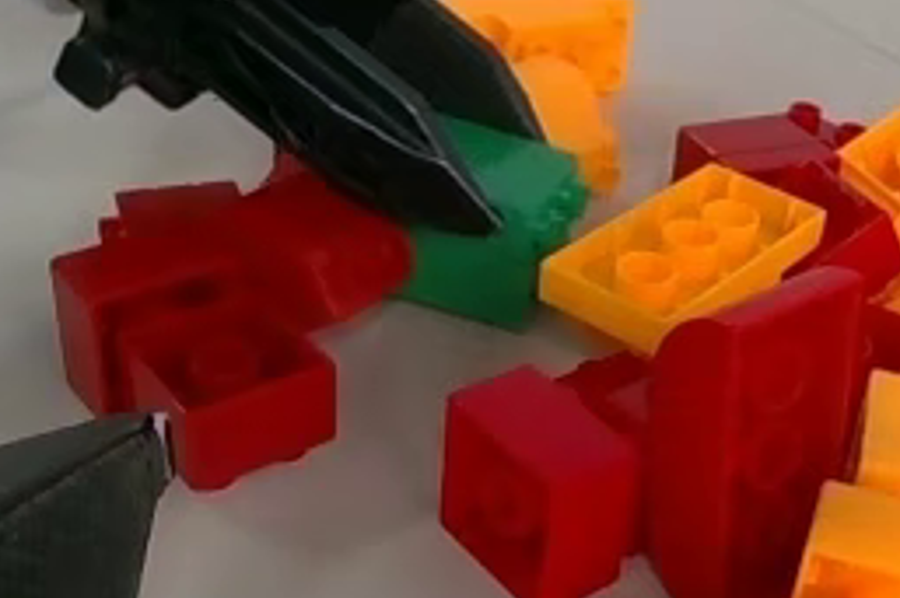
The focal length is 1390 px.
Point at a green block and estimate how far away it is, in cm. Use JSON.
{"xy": [460, 274], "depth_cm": 30.1}
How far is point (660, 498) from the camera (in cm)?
24.5
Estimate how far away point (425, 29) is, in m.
0.313
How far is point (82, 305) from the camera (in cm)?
25.6
